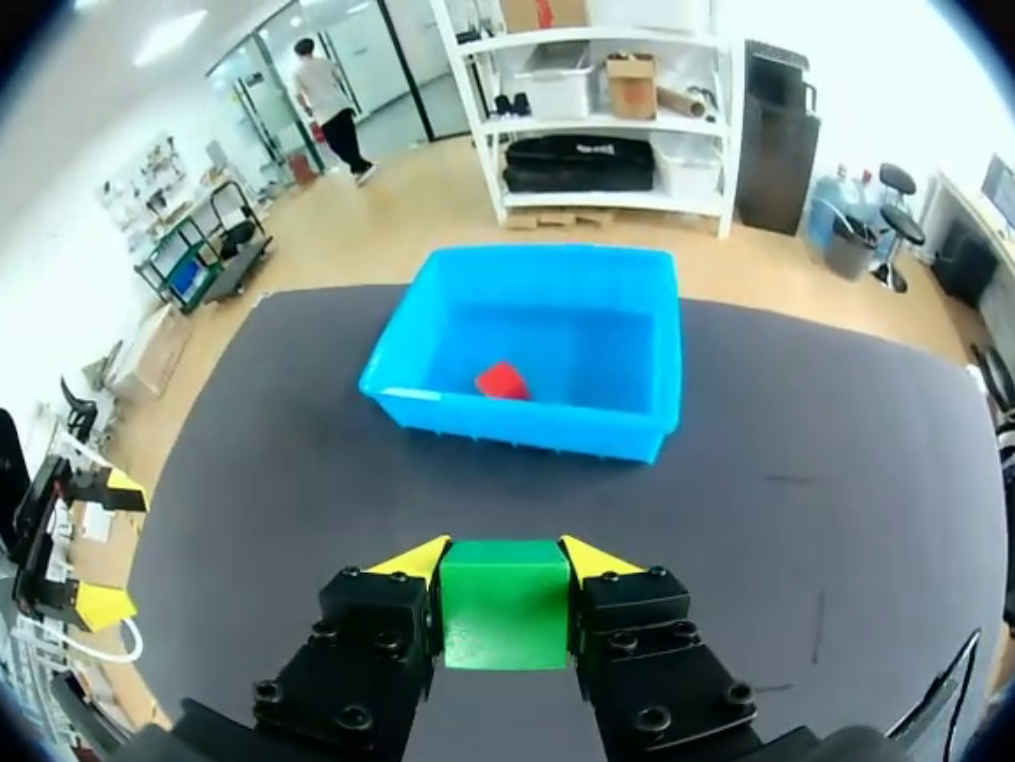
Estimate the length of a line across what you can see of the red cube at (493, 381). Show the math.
Actual size: about 3.7 cm
Endpoints: (476, 381), (524, 381)
Apparent size = 524 - 476 = 48 px
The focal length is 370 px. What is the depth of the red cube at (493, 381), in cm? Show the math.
Depth = focal length * actual size / apparent size = 370 * 3.7 / 48 = 28.5 cm
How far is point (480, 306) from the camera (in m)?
0.373
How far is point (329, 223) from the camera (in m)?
2.244
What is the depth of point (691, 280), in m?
1.298
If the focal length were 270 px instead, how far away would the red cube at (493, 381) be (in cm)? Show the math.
Depth = focal length * actual size / apparent size = 270 * 3.7 / 48 = 20.8 cm
